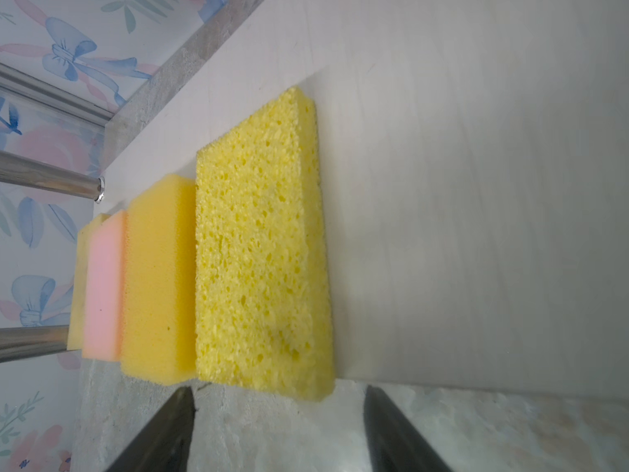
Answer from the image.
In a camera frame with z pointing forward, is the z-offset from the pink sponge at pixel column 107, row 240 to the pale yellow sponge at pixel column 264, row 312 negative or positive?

negative

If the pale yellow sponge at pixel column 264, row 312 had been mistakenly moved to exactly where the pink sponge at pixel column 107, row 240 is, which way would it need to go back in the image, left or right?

right

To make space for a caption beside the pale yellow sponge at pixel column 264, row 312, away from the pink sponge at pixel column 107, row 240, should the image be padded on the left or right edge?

right

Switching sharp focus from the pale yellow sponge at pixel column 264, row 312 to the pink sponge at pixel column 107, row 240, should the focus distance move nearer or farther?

farther

